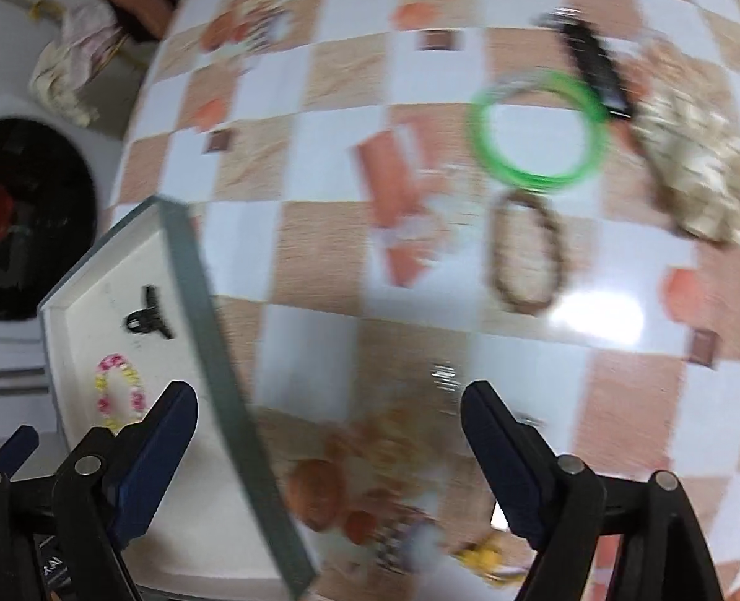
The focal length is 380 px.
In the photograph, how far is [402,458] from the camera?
0.200m

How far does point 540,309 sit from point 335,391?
0.121 metres

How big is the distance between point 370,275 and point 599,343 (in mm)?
132

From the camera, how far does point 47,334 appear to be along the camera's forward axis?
0.275m

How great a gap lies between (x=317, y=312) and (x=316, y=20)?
0.754ft

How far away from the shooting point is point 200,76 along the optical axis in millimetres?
271

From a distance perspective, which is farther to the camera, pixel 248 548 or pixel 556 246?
pixel 248 548

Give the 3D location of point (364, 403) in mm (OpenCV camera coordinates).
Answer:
(-2, 58, 209)

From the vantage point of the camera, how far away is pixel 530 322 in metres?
0.184

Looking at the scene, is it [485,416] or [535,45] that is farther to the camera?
[535,45]

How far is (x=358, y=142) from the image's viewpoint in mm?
222

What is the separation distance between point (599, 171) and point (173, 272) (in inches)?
10.21

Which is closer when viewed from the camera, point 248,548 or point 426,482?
point 426,482

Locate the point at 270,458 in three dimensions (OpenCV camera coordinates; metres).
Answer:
(-0.062, 0.103, 0.225)

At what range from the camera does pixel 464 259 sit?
19.8cm

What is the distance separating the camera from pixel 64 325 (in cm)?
29.8

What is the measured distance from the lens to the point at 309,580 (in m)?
0.199

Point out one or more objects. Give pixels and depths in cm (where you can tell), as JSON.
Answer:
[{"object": "brown bead bracelet", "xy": [526, 249]}, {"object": "green bangle", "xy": [538, 135]}, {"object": "tray", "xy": [238, 420], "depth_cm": 21.7}]
